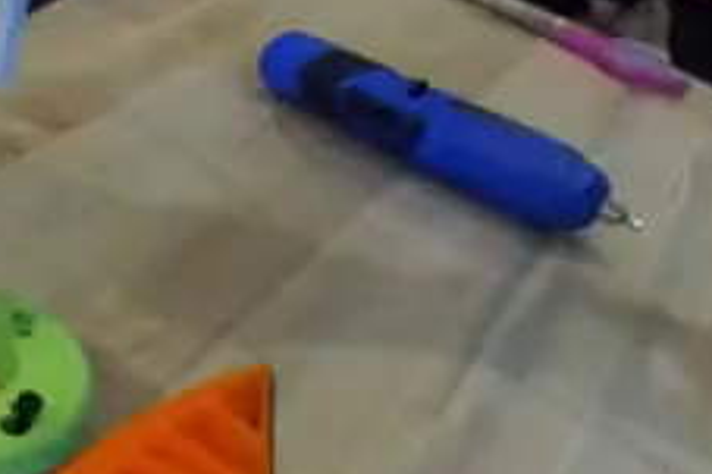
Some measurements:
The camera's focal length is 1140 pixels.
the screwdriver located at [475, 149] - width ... 4.5cm
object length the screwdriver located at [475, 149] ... 23.5cm
